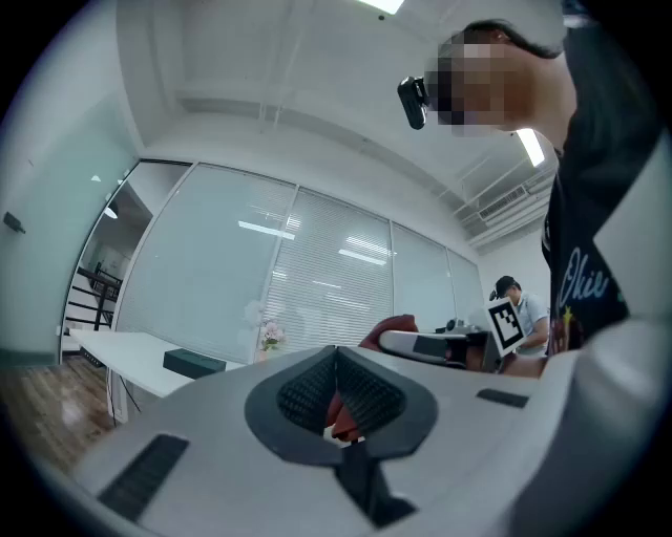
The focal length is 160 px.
Taking depth into account, point [452, 237] and point [380, 316] are 2.2 metres apart.
Taking depth into account, point [301, 148] and point [206, 255] are 1.8 metres apart.
Taking depth into account, point [384, 216] and point [376, 372] are 2.0 metres apart.
From the lens, point [452, 237] is about 2.4 metres away.
Point [248, 231] appears at a camera distance of 1.2 metres.
